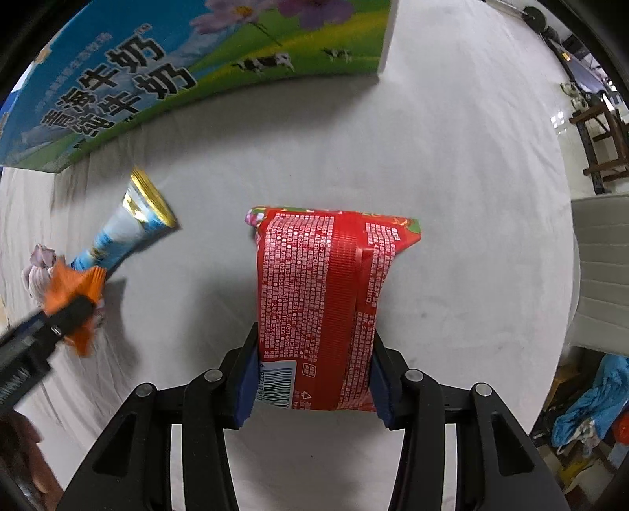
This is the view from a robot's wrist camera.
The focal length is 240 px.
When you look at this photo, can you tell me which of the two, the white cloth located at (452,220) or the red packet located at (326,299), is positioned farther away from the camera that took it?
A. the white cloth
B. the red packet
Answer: A
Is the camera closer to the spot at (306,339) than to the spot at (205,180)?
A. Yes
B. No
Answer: A
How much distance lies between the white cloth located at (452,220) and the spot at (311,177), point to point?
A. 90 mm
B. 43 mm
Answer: A
